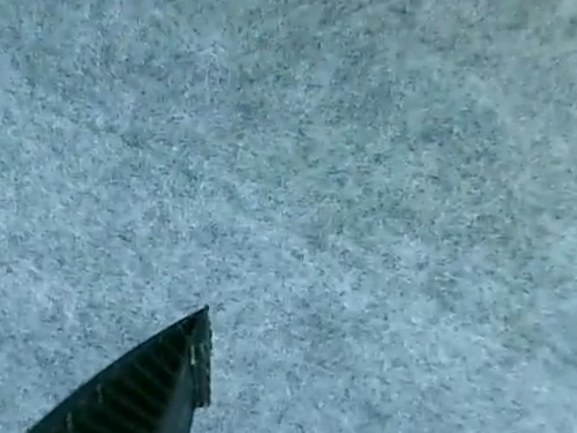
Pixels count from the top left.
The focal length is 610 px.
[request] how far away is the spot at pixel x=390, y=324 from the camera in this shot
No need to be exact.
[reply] approximately 6 in
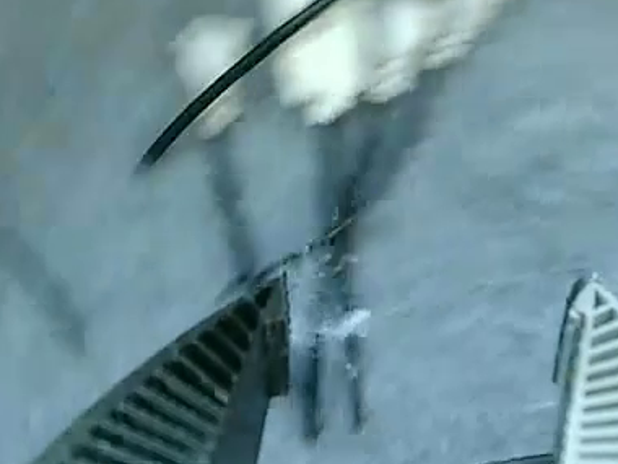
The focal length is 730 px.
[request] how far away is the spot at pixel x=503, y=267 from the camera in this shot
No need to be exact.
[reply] approximately 11 in
